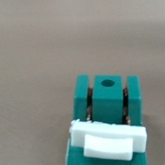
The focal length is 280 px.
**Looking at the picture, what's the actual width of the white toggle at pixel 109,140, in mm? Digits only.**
11

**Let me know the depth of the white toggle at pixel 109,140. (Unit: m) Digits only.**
0.139

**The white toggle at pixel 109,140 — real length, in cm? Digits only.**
2.4

